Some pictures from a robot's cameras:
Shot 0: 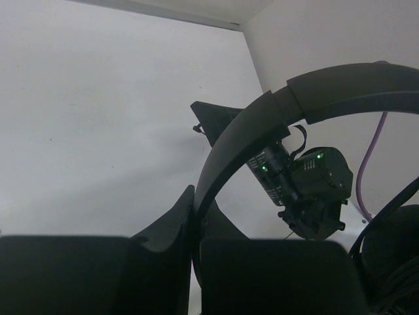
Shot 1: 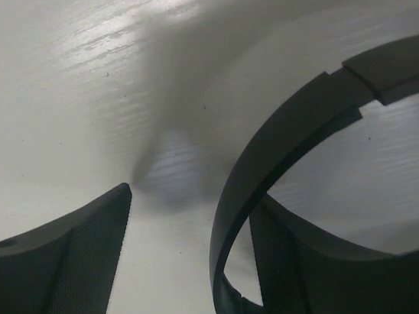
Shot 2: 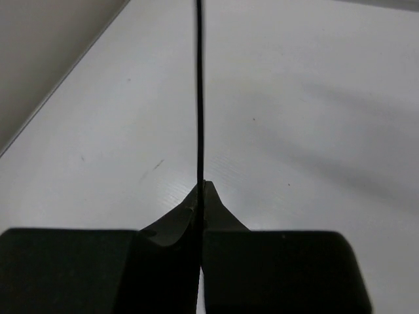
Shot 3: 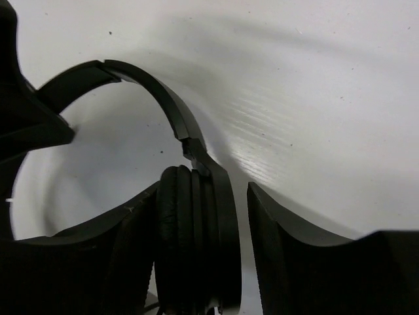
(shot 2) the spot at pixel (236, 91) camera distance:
420 mm
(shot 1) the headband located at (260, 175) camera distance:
89 mm
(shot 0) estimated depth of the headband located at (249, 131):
81 mm
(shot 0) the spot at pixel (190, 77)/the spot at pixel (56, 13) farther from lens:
the spot at pixel (190, 77)
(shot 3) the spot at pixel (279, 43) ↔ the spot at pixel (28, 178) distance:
229 mm
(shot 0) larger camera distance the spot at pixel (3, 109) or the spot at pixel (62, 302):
the spot at pixel (3, 109)
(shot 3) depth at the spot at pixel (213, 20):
189 mm
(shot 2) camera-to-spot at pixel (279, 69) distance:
417 mm
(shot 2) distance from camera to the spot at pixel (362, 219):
301 mm
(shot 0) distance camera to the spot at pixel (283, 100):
77 mm
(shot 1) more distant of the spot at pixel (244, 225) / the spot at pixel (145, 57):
the spot at pixel (244, 225)
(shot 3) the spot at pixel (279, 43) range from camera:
173 mm
